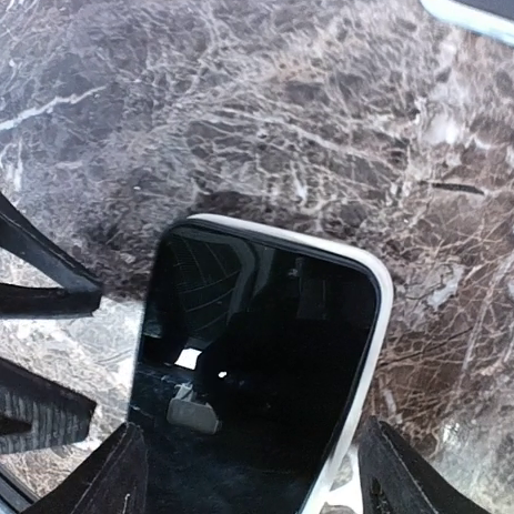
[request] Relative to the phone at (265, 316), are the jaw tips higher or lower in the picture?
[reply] lower
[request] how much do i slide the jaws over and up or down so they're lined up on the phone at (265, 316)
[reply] right by 0.4 centimeters, up by 1.9 centimeters
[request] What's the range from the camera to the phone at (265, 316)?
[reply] ~11.6 centimeters
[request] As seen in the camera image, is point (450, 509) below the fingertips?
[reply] yes
